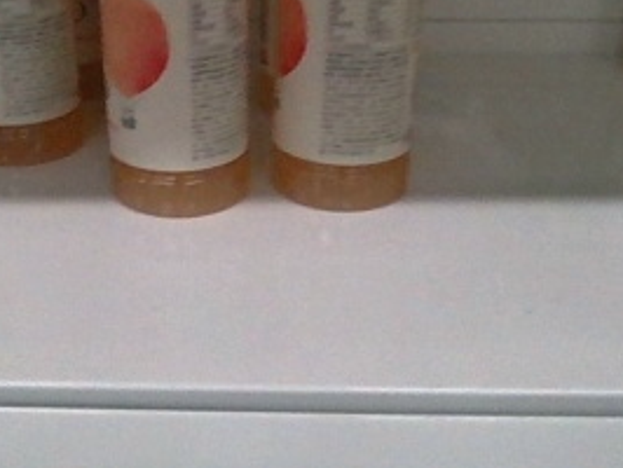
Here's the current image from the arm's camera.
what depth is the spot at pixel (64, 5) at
421 mm
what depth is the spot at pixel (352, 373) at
319 mm
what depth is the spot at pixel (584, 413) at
319 mm
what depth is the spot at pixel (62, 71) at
431 mm
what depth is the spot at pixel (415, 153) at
474 mm
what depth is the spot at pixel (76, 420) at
305 mm
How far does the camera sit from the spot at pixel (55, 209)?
405 mm
